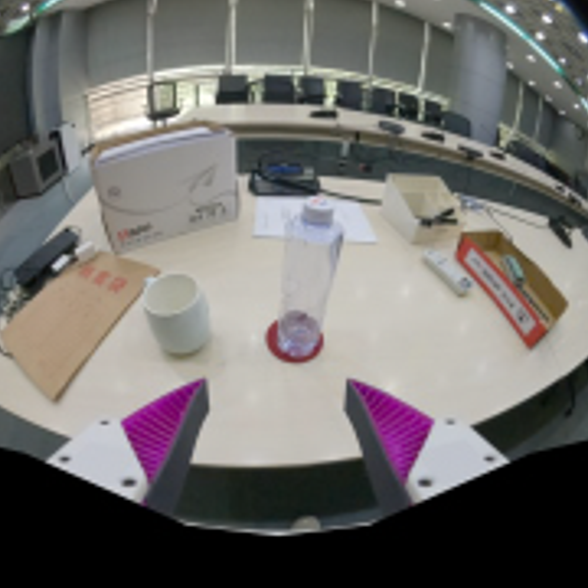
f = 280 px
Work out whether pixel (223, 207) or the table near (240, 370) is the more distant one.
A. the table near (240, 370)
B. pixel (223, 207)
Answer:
B. pixel (223, 207)
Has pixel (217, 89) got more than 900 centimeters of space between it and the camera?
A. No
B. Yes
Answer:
A. No
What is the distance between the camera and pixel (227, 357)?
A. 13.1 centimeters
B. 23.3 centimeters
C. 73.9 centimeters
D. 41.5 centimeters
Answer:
D. 41.5 centimeters
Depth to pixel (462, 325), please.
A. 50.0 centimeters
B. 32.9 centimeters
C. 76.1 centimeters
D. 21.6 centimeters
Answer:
A. 50.0 centimeters
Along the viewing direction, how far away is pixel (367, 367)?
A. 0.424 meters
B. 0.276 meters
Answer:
A. 0.424 meters
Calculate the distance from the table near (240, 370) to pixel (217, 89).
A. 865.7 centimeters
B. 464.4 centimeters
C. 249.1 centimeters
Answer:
B. 464.4 centimeters
